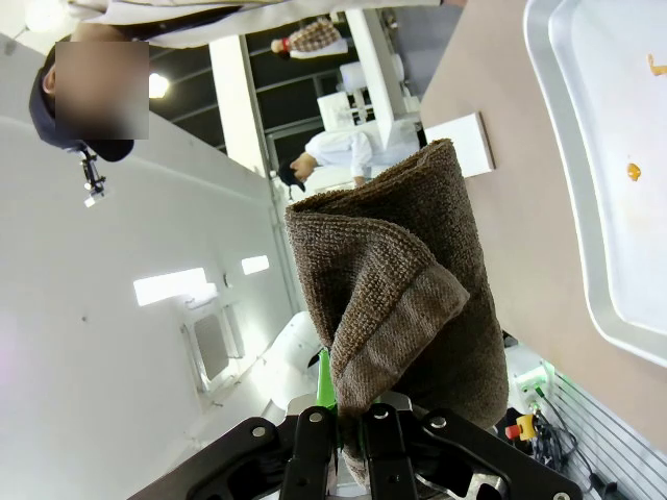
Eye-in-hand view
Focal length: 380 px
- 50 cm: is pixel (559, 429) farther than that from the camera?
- Yes.
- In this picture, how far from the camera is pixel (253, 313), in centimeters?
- Somewhere near 438.9 cm.
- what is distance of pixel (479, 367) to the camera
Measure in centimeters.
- 13.6 cm from the camera.
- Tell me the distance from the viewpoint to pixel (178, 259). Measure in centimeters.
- Roughly 303.9 cm from the viewpoint.
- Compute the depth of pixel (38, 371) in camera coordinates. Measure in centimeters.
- About 136.1 cm from the camera.
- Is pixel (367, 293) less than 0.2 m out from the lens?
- Yes.
